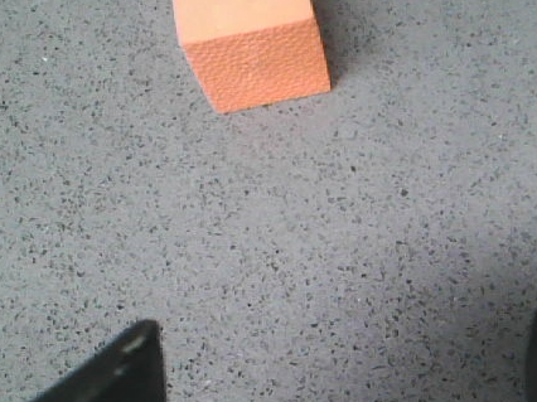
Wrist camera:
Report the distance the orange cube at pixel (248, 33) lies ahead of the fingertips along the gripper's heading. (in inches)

6.7 inches

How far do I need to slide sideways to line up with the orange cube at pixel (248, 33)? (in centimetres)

left: 4.4 centimetres

